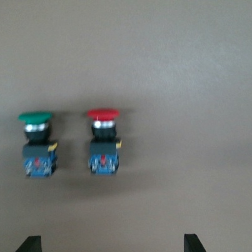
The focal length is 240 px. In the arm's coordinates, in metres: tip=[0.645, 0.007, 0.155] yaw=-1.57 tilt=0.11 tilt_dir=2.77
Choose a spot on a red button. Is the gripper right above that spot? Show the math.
Red button: at (103, 142)
Spot straight below the gripper: (124, 168)
Gap right in the picture ≈ -0.024 m
Gap up in the picture ≈ 0.041 m
Picture right, in the arm's axes = (cos(yaw), sin(yaw)) = (cos(-1.57), sin(-1.57)) = (0.001, -1.000)
Picture up, in the arm's axes = (-sin(yaw), cos(yaw)) = (1.000, 0.001)
Move = gap right × picture right + gap up × picture up = -0.024 × (0.001, -1.000) + 0.041 × (1.000, 0.001) = (0.041, 0.024) m
Target = tip + move = (0.645, 0.007) + (0.041, 0.024) = (0.686, 0.031) m
Distance to move = √(0.041² + 0.024²) = 0.048 m
Lined up (within 0.02 m)? 0.048 ≥ 0.02, so no
